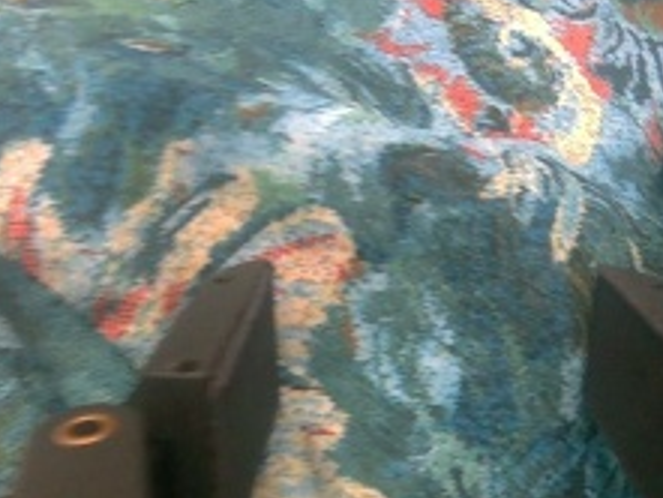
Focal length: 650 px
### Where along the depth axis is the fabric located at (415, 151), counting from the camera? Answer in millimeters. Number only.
117

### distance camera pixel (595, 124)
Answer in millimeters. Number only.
147

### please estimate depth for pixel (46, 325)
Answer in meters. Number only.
0.100

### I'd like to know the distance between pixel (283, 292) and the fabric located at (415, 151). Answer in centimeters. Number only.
3.5

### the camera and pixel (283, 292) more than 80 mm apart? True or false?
True

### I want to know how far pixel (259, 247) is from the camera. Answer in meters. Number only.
0.108

